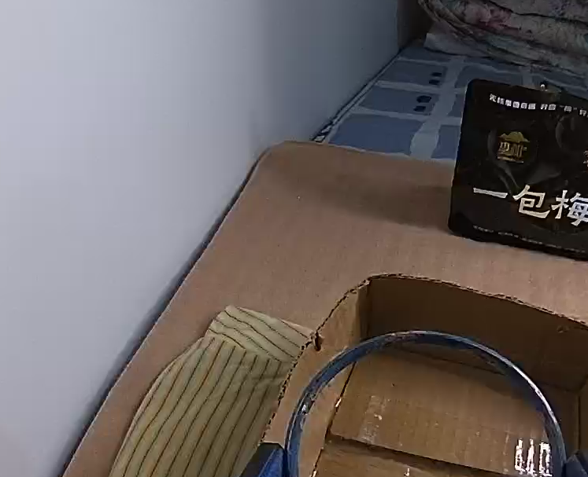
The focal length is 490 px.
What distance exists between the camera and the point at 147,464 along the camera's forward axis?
0.266 meters

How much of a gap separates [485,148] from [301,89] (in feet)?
1.006

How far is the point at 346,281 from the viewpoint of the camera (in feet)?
1.294

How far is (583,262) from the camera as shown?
39.1 centimetres

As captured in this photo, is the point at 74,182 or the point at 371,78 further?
the point at 371,78

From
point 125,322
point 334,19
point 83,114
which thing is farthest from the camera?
point 334,19

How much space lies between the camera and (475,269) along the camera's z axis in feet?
1.297

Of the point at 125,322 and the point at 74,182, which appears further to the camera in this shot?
the point at 125,322

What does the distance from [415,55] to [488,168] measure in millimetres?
718

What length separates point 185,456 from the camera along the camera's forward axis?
0.271 m

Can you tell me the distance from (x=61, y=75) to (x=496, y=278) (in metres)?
0.368

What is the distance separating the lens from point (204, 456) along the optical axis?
271mm

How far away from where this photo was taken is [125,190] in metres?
0.355

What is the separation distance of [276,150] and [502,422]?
0.394 metres

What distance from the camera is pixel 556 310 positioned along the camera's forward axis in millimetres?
347

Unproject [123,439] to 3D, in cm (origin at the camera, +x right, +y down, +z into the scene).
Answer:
(-11.8, 12.2, 28.4)

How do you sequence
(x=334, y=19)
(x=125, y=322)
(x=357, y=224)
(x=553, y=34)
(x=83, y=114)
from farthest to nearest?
(x=553, y=34) > (x=334, y=19) > (x=357, y=224) > (x=125, y=322) > (x=83, y=114)

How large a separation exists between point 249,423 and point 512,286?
0.242 m

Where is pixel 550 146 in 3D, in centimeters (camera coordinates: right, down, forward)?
(21.0, -8.6, 36.5)

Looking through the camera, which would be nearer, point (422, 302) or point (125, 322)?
point (422, 302)

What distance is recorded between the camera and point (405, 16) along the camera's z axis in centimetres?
103.8

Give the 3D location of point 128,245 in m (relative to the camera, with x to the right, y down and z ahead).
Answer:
(-0.131, 0.001, 0.366)

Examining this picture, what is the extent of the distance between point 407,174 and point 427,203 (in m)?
0.056
